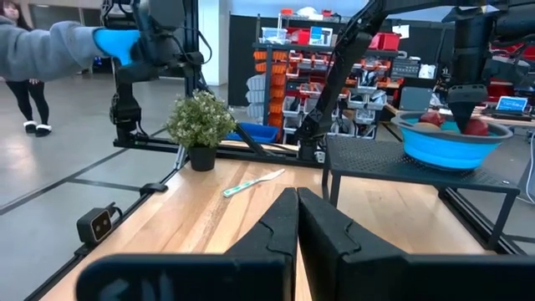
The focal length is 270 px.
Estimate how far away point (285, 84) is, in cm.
260.3
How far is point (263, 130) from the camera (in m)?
2.712
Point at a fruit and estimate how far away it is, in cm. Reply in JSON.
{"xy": [476, 129], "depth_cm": 53.6}
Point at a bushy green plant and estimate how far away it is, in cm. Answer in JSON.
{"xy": [201, 122], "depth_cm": 67.8}
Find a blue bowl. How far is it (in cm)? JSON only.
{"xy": [448, 150], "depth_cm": 48.6}
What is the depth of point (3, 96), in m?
4.822
